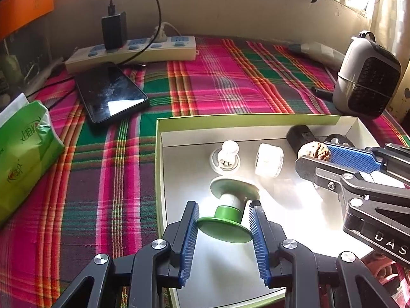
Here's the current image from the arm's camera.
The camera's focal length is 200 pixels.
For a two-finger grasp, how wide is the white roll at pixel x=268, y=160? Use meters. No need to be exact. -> 0.02m
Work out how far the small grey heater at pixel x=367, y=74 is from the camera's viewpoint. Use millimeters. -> 213mm
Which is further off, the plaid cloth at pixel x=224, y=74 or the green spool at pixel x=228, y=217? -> The plaid cloth
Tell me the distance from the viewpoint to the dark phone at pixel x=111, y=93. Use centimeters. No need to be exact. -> 21cm
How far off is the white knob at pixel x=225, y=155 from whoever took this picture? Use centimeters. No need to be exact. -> 15cm
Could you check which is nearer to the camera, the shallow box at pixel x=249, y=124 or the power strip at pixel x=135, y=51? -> The shallow box
